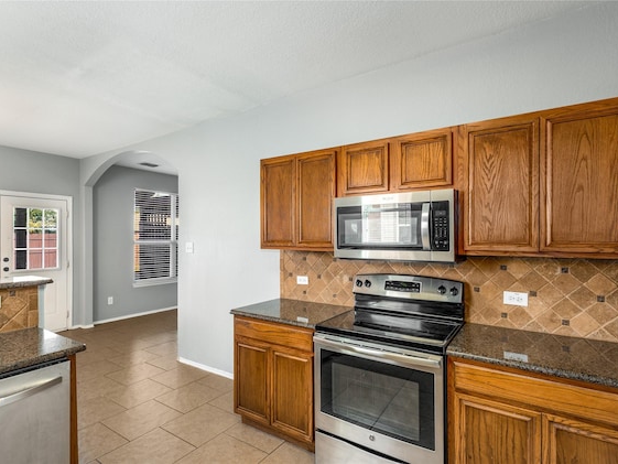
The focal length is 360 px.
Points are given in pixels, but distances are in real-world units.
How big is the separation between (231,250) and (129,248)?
363cm

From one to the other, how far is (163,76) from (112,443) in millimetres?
2818

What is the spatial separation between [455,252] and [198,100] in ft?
8.66

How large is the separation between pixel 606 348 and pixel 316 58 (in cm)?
251

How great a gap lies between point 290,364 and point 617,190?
2085mm

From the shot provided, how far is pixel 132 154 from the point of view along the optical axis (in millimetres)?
5169

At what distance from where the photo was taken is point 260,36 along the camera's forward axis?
7.62 feet

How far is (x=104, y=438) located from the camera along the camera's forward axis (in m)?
2.60

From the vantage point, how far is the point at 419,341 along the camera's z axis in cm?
197

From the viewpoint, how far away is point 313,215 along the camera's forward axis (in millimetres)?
2741

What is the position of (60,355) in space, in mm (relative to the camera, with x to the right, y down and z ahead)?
(-1254, 621, 1751)

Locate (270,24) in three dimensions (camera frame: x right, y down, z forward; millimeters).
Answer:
(-242, -1282, 2200)

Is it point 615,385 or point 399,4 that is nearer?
point 615,385

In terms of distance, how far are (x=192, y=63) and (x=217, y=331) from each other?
262 centimetres

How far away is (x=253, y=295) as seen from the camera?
3.52 m

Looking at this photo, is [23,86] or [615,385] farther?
[23,86]

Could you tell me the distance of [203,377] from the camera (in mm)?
3733

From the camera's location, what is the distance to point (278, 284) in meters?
3.34

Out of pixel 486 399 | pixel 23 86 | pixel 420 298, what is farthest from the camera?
pixel 23 86

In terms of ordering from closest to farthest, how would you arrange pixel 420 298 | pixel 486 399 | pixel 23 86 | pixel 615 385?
pixel 615 385 → pixel 486 399 → pixel 420 298 → pixel 23 86

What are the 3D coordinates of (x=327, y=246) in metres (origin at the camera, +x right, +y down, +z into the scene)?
(0.14, 0.11, 2.67)

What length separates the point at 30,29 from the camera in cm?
218

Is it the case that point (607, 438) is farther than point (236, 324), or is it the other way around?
point (236, 324)
